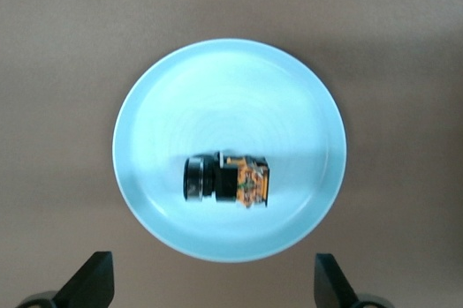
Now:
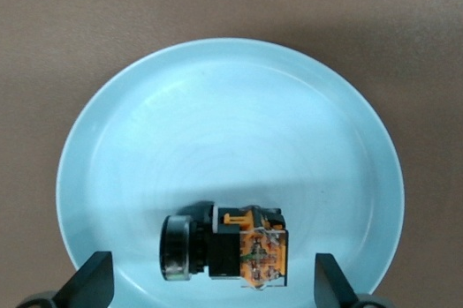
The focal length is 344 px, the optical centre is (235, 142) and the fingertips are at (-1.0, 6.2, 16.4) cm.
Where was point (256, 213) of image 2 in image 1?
[248, 159]
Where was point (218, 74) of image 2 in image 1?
[227, 63]
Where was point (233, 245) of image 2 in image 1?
[233, 176]
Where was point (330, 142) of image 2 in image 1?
[301, 114]
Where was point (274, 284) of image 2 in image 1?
[258, 205]
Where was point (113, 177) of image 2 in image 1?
[149, 131]
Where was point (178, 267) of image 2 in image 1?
[195, 190]
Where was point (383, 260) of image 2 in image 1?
[331, 196]
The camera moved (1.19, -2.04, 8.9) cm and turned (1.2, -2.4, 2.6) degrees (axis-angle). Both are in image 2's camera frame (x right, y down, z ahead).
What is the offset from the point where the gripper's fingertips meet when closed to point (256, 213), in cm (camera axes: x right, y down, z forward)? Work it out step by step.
Match in image 1: (248, 159)
Lens distortion: small
Without the rotation = (248, 159) rotated by (-1.2, 2.4, -2.6) degrees = (263, 165)
Parallax in y = 165 - 213 = -48 px
Pixels from centre = 165 - 142 = 23 px
Depth = (focal length * move down - pixels from centre * move ahead) / parallax = (344 * (-2.04) - 23 * 8.9) / (-48) = (-701.76 - 204.7) / (-48) = -906.46 / (-48) = 18.9 cm
Right of the camera = (x - centre x) * depth / focal length = (256 - 235) * 18.9 / 344 = 1.2 cm
Down from the camera = (y - centre y) * depth / focal length = (213 - 142) * 18.9 / 344 = 3.9 cm
Offset = (right, down, depth) - fingertips = (1.2, 3.9, 18.9) - (-1.0, 6.2, 16.4) = (2.2, -2.3, 2.5) cm
Between the fingers? no
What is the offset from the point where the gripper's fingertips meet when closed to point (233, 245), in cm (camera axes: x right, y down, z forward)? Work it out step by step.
Match in image 1: (233, 176)
Lens distortion: small
Without the rotation = (233, 176) rotated by (-1.2, 2.4, -2.6) degrees = (249, 183)
Parallax in y = 183 - 245 = -62 px
Pixels from centre = 183 - 142 = 41 px
Depth = (focal length * move down - pixels from centre * move ahead) / parallax = (344 * (-2.04) - 41 * 8.9) / (-62) = (-701.76 - 364.9) / (-62) = -1066.66 / (-62) = 17.2 cm
Right of the camera = (x - centre x) * depth / focal length = (233 - 235) * 17.2 / 344 = -0.1 cm
Down from the camera = (y - centre y) * depth / focal length = (245 - 142) * 17.2 / 344 = 5.1 cm
Offset = (right, down, depth) - fingertips = (-0.1, 5.1, 17.2) - (-1.0, 6.2, 16.4) = (0.9, -1.1, 0.8) cm
Between the fingers? maybe
